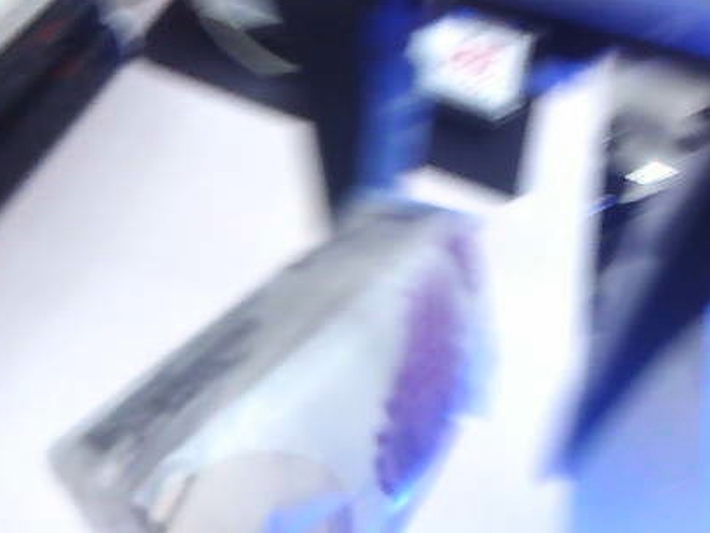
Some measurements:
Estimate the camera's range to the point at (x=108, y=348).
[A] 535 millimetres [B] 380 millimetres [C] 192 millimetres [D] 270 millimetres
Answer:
[B]
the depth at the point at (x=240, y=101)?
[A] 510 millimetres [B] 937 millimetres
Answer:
[A]
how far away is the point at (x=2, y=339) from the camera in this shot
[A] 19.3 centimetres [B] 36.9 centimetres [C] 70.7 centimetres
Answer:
[B]
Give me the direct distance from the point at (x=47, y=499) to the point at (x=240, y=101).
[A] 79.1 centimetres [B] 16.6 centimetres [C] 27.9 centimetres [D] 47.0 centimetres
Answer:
[C]
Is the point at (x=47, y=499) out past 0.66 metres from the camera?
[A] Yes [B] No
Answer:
[B]
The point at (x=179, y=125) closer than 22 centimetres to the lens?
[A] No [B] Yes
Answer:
[A]
